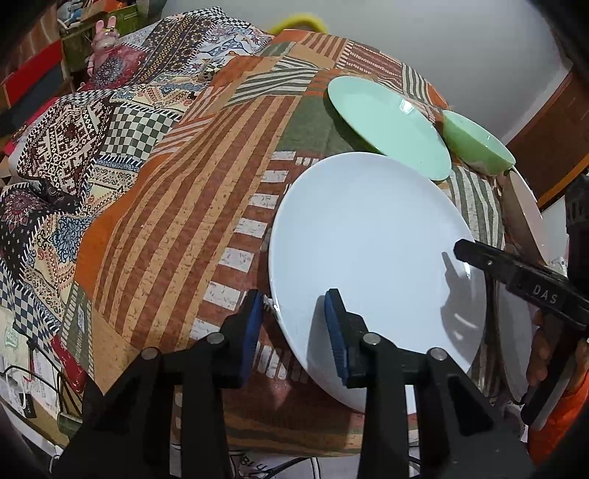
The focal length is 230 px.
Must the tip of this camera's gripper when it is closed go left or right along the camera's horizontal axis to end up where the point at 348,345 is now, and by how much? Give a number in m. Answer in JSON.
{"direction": "right", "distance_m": 0.019}

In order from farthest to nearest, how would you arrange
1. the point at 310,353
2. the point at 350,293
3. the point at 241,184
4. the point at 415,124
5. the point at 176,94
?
1. the point at 176,94
2. the point at 415,124
3. the point at 241,184
4. the point at 350,293
5. the point at 310,353

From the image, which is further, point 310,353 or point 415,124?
point 415,124

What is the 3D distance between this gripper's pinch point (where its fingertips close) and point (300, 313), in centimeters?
2.4

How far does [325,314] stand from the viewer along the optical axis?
111 millimetres

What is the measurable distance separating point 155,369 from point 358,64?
0.719 m

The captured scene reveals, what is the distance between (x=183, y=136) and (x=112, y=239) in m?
0.164

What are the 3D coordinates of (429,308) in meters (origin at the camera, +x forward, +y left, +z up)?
(0.137, -0.097, -0.050)

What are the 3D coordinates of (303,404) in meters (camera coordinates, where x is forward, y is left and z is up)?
(0.097, -0.004, -0.088)

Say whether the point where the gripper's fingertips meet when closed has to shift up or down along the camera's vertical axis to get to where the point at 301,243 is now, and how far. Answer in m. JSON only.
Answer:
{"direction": "up", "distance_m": 0.032}

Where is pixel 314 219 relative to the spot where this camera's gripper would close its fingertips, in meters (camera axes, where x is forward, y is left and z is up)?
(0.004, -0.012, 0.046)

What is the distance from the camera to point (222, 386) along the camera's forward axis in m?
0.062

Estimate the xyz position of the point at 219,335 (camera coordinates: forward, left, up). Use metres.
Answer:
(0.076, 0.028, -0.036)

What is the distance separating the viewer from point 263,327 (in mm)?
113

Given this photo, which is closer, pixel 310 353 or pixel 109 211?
pixel 310 353

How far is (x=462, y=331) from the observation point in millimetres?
127

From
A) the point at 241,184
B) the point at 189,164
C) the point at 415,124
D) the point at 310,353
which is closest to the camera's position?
the point at 310,353

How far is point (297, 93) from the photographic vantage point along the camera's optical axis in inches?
8.85

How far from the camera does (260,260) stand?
0.430ft

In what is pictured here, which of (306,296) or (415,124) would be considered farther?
(415,124)

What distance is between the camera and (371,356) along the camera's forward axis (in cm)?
6.8

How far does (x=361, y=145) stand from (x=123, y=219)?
0.752 feet

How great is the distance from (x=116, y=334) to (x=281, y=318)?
123 mm

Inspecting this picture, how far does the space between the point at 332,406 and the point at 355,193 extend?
13.6 centimetres

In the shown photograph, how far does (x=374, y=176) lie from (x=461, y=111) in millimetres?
2011

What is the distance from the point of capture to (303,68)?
27.2 cm

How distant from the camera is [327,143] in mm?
182
